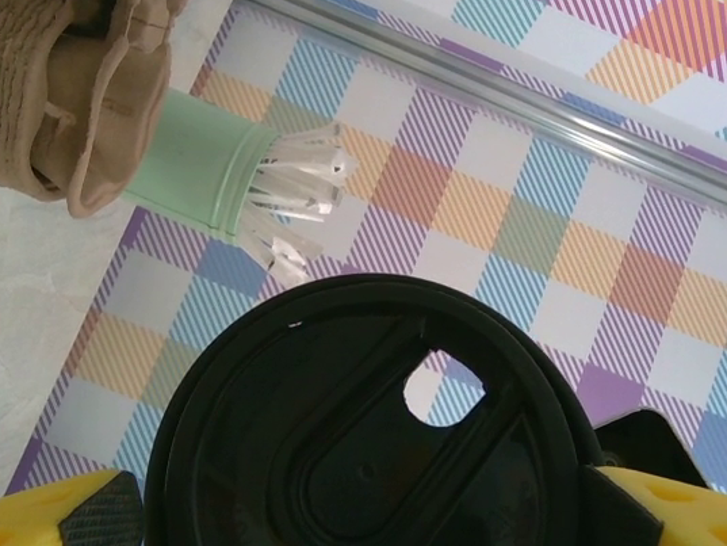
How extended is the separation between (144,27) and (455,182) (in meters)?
0.533

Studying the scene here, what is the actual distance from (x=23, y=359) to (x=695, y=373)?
824 millimetres

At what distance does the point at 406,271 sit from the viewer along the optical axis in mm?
715

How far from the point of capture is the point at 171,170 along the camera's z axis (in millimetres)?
413

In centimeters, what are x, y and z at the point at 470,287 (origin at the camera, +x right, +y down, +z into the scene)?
(14.4, 2.1, 72.0)

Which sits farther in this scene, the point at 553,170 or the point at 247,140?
the point at 553,170

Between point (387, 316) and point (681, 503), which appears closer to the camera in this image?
point (681, 503)

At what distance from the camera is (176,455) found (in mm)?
96

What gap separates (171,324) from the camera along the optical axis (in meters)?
0.674

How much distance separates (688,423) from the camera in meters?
0.730

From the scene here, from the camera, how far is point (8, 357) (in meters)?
0.464

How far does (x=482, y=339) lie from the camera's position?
0.350 ft

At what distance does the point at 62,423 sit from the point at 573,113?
0.776 meters

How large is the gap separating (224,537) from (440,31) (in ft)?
2.281

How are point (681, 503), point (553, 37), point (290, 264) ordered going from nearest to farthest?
point (681, 503) → point (290, 264) → point (553, 37)

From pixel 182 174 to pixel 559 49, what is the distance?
1.518 ft

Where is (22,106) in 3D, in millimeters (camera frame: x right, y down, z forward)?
(-150, -73, 231)

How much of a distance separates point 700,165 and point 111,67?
0.765 metres

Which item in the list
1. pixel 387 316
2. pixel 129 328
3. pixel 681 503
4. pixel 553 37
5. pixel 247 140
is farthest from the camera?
pixel 129 328

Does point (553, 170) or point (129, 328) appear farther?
point (553, 170)

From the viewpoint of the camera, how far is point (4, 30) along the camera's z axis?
8.81 inches

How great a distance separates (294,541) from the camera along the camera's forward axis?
93 millimetres

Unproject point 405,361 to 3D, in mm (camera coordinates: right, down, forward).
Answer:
(8, 18, 107)
